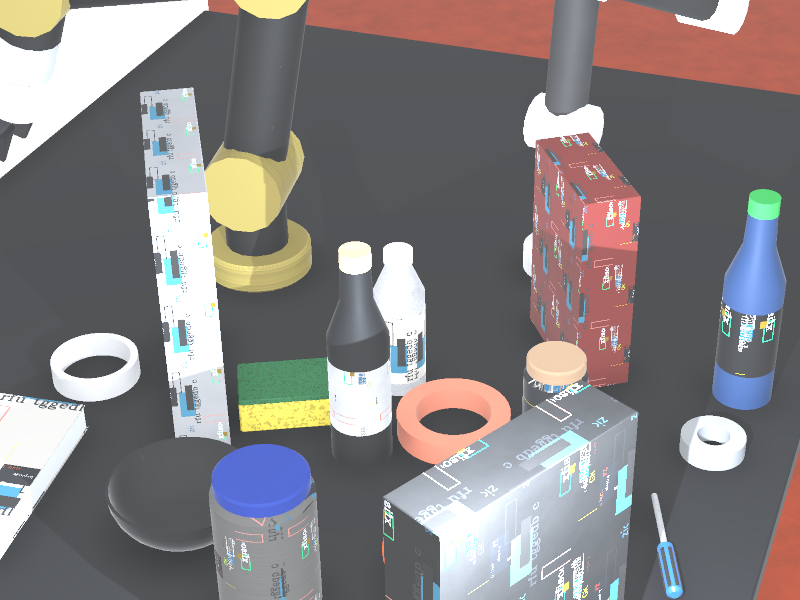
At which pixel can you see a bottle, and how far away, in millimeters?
[751,310], 1579 millimeters

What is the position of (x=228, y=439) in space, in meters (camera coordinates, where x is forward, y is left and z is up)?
(1.599, 0.169, -0.138)

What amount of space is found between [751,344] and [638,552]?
263 millimetres

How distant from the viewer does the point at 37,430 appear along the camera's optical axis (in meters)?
1.590

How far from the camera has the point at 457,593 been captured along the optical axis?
112.8 centimetres

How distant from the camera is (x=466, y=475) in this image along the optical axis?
44.82 inches

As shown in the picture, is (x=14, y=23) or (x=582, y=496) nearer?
(x=582, y=496)

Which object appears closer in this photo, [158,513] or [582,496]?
[582,496]

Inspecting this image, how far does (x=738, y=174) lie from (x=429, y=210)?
1.320 ft

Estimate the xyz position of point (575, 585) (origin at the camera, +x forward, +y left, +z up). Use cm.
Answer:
(123.7, -13.4, -21.8)

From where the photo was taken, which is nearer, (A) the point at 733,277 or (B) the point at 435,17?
(A) the point at 733,277

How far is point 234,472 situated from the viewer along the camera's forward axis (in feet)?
4.401

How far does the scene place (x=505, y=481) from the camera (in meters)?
1.132

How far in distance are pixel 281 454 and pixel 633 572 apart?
339 mm

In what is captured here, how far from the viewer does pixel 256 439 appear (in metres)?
1.617

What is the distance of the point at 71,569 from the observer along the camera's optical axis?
146.2 cm

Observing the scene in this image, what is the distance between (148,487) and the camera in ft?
5.020

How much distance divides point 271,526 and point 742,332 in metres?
0.546
